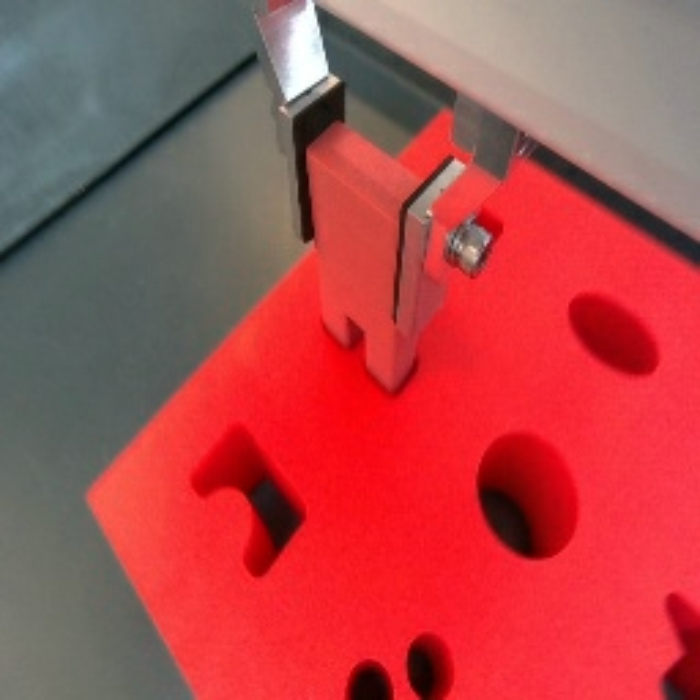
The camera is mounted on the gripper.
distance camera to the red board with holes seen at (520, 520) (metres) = 0.191
